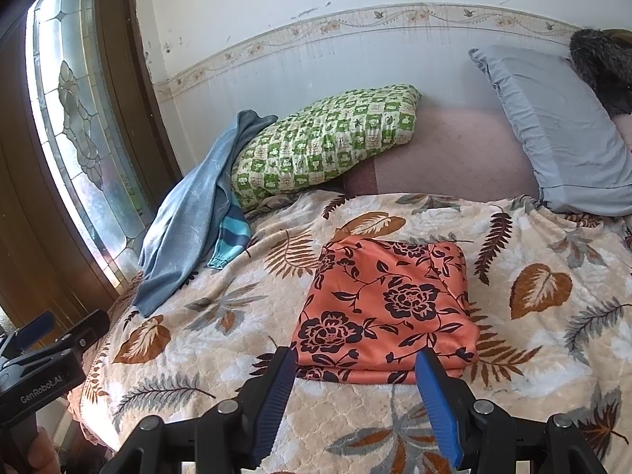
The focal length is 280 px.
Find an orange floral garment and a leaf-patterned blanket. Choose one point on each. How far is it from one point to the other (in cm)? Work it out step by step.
Orange floral garment: pixel (389, 308), depth ≈ 37.5 cm
Leaf-patterned blanket: pixel (553, 344), depth ≈ 31.0 cm
Gap across the image ≈ 23.7 cm
Depth gap = 37.5 − 31.0 = 6.5 cm
Total distance = √(gap across the image² + depth gap²) = √(23.7² + 6.5²) = 24.6 cm
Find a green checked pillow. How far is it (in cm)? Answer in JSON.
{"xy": [329, 139], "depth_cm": 61.6}
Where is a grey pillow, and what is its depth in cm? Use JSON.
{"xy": [562, 125], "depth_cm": 46.5}
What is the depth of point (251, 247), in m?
0.584
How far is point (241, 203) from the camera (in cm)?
67.0
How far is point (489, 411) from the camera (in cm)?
7.6
